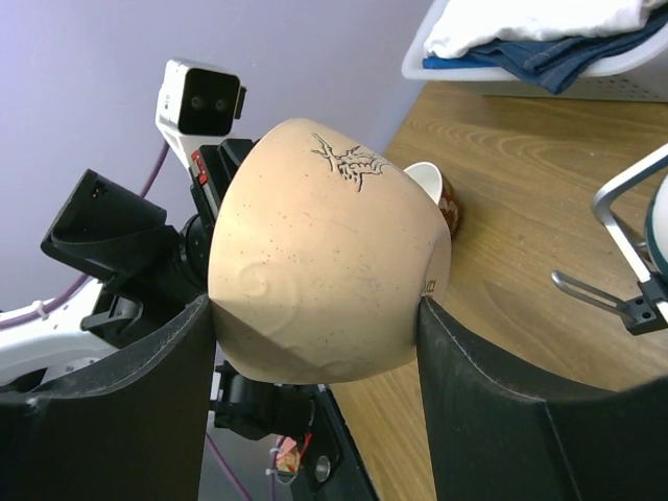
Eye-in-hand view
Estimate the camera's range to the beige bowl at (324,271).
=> 12.3 centimetres
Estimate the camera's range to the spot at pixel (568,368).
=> 32.4 centimetres
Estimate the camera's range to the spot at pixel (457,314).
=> 43.9 centimetres
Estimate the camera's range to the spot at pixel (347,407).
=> 52.9 centimetres
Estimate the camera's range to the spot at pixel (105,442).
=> 7.1 centimetres
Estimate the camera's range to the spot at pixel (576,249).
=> 35.7 centimetres
